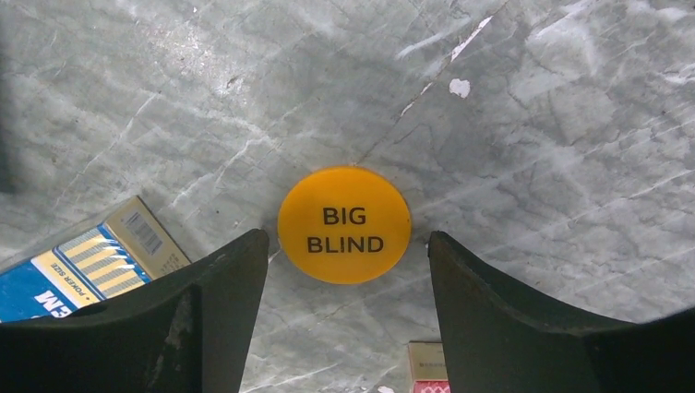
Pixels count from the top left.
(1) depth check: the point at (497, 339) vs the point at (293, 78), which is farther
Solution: The point at (293, 78)
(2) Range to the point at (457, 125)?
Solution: 0.133 metres
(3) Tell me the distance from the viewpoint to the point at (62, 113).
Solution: 0.136 metres
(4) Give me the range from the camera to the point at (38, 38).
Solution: 0.126 metres
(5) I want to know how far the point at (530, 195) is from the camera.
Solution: 0.143 metres
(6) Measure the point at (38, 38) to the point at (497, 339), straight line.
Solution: 0.154 metres
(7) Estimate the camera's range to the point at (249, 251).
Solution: 0.127 metres
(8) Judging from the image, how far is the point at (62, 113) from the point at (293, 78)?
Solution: 0.080 metres
